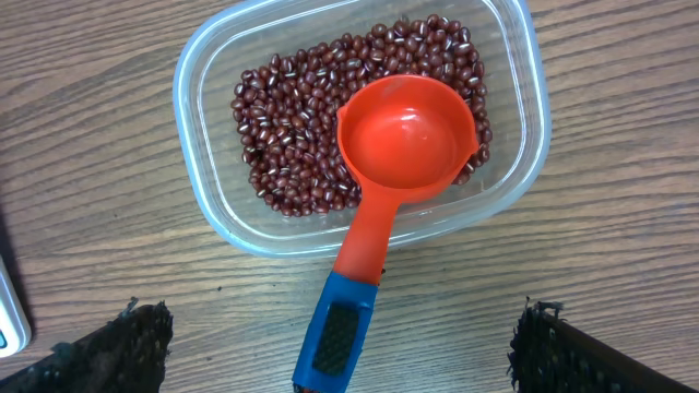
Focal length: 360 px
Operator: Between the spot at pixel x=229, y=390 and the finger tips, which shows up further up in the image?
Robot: the finger tips
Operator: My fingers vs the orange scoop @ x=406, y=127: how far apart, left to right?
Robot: 0.031 m right
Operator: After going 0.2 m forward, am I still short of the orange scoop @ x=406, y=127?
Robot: no
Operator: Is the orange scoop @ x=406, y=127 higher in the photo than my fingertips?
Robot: yes
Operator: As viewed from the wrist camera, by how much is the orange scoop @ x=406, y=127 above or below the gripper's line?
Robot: 0.026 m up
